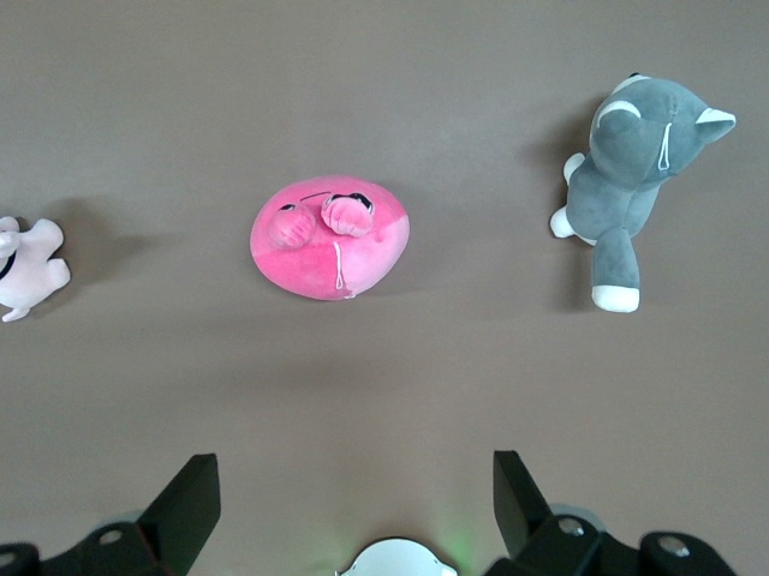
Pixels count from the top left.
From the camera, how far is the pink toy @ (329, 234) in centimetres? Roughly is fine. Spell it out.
forty-eight centimetres
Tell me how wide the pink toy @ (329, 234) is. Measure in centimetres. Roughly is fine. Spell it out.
sixteen centimetres
